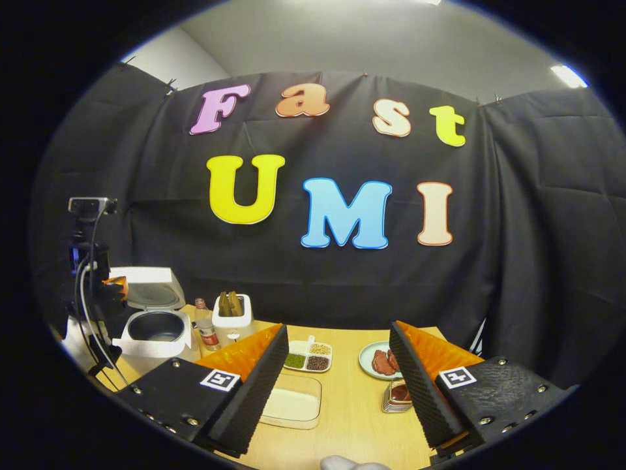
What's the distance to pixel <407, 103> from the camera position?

Maybe 777mm.

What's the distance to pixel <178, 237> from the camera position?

Maybe 810mm.

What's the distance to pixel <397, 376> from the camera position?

Maybe 444mm.

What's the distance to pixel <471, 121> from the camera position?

Maybe 758mm.

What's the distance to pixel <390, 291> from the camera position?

Maybe 814mm.

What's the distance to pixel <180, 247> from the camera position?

Maybe 816mm.

